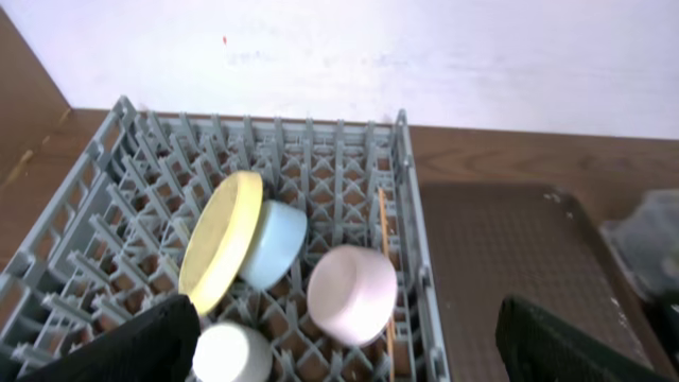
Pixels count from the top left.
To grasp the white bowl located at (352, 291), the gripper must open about 106 mm.
